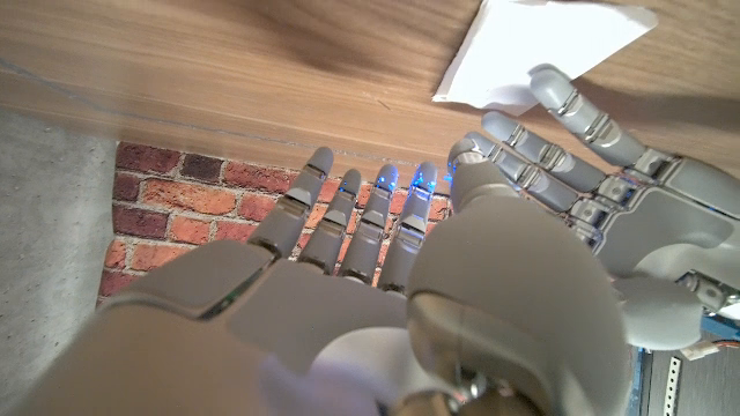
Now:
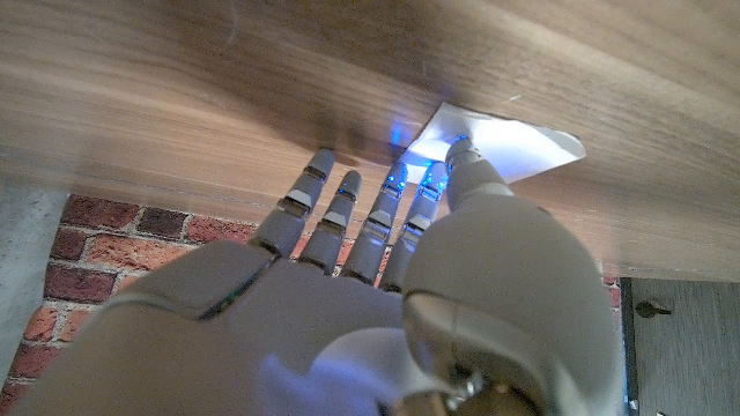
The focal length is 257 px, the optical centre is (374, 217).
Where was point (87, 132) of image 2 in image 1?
[145, 63]
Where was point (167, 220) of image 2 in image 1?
[205, 165]
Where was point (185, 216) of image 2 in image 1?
[221, 162]
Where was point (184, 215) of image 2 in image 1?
[220, 161]
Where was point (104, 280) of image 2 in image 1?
[159, 219]
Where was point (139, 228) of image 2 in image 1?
[182, 172]
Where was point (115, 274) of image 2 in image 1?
[167, 214]
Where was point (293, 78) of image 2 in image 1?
out of view
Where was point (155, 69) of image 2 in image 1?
out of view
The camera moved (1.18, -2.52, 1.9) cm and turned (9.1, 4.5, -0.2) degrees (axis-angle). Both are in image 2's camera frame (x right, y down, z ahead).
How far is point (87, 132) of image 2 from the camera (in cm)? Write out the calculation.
Same point in image 1: (145, 63)
Lens distortion: small, but non-square pixels can throw off triangulation
Depth by eye: about 20.1 cm
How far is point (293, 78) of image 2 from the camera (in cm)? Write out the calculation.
Same point in image 1: out of view, so can't triangulate
Depth by eye: about 11.1 cm
